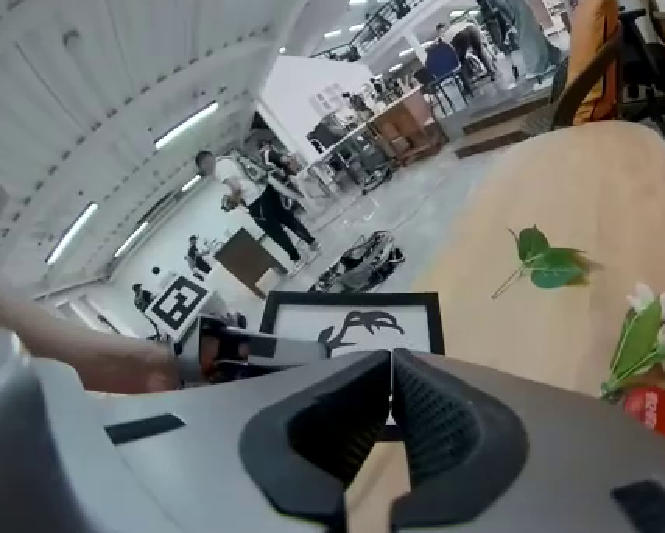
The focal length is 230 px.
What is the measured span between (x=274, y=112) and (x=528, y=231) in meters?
5.11

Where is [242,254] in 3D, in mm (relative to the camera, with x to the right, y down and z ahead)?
(-1040, -118, 2752)

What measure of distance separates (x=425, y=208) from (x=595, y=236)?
151.6 cm

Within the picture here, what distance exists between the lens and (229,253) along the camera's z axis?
2709 millimetres

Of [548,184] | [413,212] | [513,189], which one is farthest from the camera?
[413,212]

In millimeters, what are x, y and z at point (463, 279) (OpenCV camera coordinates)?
(231, 29, 383)

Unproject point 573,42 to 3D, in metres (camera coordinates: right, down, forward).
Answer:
(0.821, -0.801, 0.328)

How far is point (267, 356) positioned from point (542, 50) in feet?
9.95

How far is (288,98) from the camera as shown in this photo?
13.578 ft

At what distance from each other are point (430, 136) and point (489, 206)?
2.37m

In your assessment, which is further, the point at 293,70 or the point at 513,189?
the point at 293,70

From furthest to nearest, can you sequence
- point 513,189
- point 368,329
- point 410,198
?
1. point 410,198
2. point 513,189
3. point 368,329

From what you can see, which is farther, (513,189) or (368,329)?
(513,189)

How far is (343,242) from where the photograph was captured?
7.831 ft

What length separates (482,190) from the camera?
1.690 feet

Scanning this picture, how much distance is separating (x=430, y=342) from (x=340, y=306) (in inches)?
4.19

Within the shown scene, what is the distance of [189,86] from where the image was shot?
284.3 cm

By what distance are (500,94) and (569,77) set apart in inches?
68.71

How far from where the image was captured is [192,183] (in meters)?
5.10

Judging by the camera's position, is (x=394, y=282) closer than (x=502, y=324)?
No

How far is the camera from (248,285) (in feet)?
9.35

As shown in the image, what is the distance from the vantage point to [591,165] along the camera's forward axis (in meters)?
0.28

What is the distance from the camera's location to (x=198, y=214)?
16.284ft
